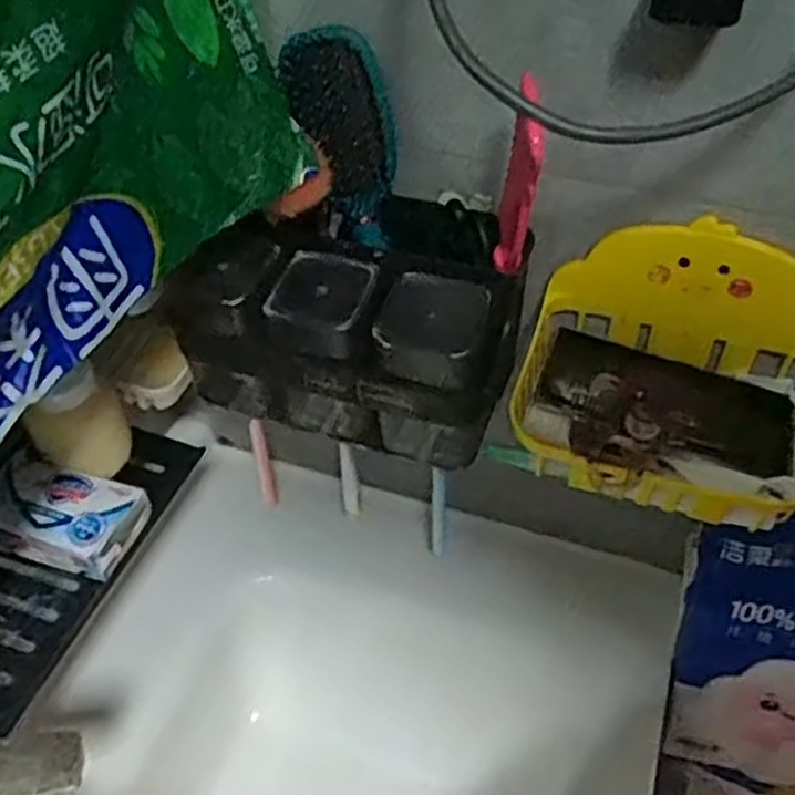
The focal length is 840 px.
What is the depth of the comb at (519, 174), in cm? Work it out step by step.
Edge pixels: (536, 82), (503, 273)
True size ≈ 10.9 cm
Size in the image = √((536 - 503)² + (273 - 82)²) = 194 px
Distance from the camera = focal length · true size / size in the image = 840 · 10.9 / 194 = 47.2 cm
